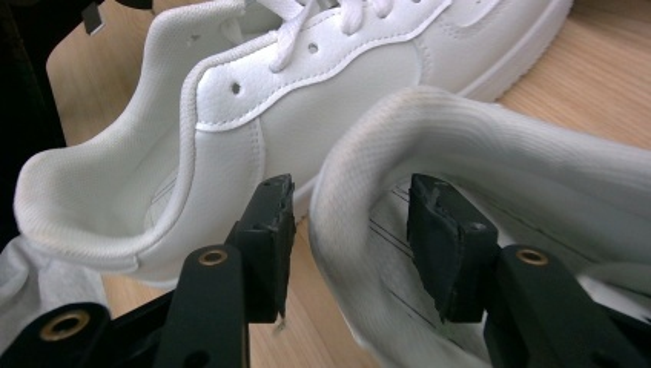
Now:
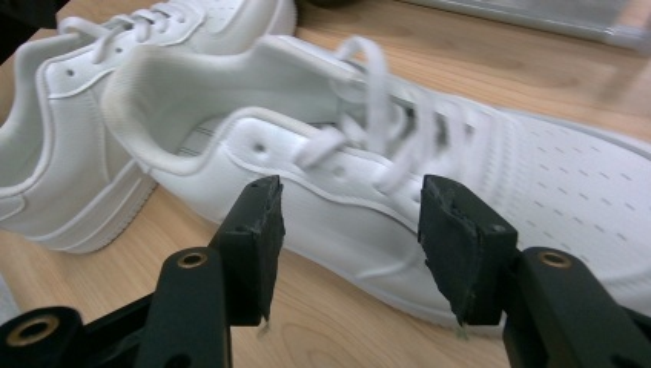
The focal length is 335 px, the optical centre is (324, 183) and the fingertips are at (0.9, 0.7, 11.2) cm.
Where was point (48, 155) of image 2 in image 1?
[178, 208]
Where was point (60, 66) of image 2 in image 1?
[222, 75]
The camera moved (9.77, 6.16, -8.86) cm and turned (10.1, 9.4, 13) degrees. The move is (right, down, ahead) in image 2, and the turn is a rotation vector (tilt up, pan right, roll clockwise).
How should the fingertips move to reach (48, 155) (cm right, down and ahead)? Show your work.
Match in image 1: (178, 208)
Lens distortion: small
Corrected for the turn = (178, 208) rotated by (-10.1, -9.4, -13) degrees = (118, 318)
Disparity in y = 318 − 155 = 163 px
Pixels from centre = 318 − 183 = 135 px
Depth = (focal length × move down − pixels from centre × move ahead) / disparity = (335 × 6.16 − 135 × (-8.86)) / 163 = (2063.6 − (-1196.1)) / 163 = 3259.7 / 163 = 20.0 cm
Right of the camera ≈ -16.7 cm
Down from the camera ≈ -1.7 cm
Offset = (right, down, depth) − fingertips = (-16.7, -1.7, 20.0) − (0.9, 0.7, 11.2) = (-17.6, -2.4, 8.8) cm
Between the fingers? no
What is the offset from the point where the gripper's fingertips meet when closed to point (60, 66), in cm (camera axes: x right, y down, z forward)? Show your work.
Match in image 1: (222, 75)
Lens distortion: small
Corrected for the turn = (222, 75) rotated by (-10.1, -9.4, -13) degrees = (147, 164)
Disparity in y = 164 − 66 = 98 px
Pixels from centre = 164 − 183 = -19 px
Depth = (focal length × move down − pixels from centre × move ahead) / disparity = (335 × 6.16 − (-19) × (-8.86)) / 98 = (2063.6 − 168.34) / 98 = 1895.26 / 98 = 19.3 cm
Right of the camera ≈ -15.4 cm
Down from the camera ≈ -6.8 cm
Offset = (right, down, depth) − fingertips = (-15.4, -6.8, 19.3) − (0.9, 0.7, 11.2) = (-16.3, -7.5, 8.1) cm
Between the fingers? no
